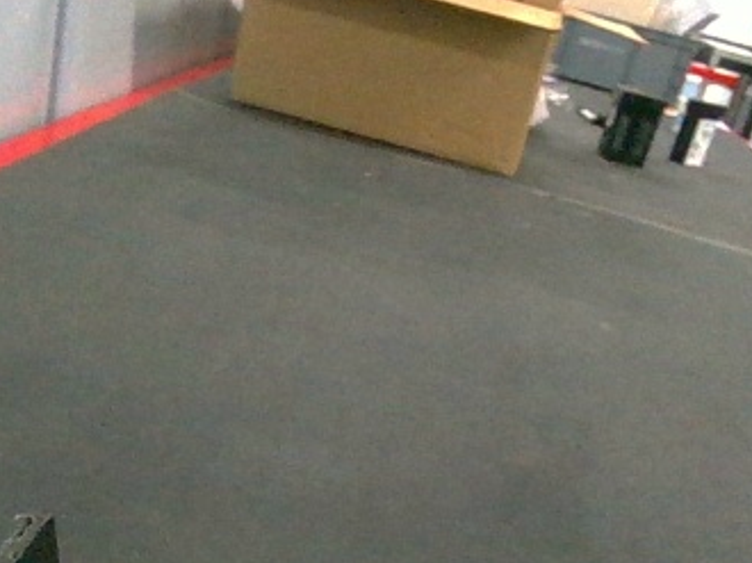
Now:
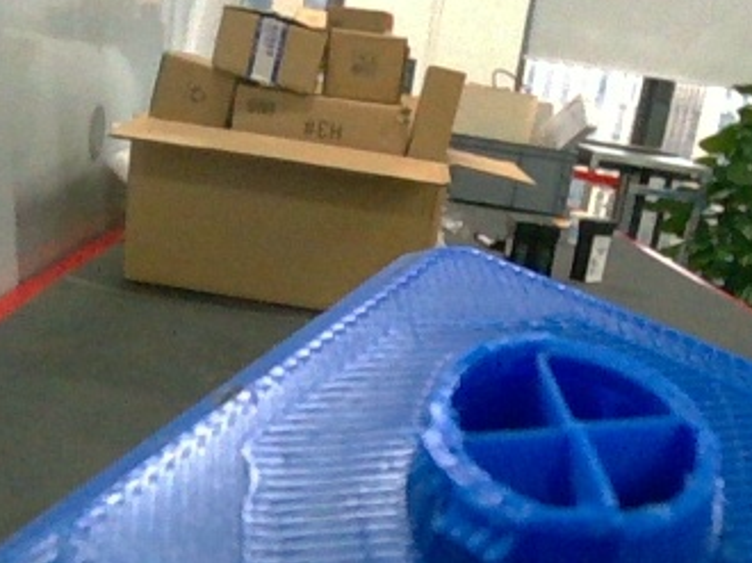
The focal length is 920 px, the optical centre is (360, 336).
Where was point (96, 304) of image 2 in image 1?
[203, 117]
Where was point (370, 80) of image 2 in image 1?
out of view
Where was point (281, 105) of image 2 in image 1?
out of view
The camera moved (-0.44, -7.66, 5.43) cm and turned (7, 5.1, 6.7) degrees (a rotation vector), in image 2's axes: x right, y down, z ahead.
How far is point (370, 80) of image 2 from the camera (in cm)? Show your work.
In image 1: out of view, so can't triangulate
Depth: about 138.0 cm
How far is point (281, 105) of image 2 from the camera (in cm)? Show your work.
In image 1: out of view, so can't triangulate
Depth: about 136.4 cm
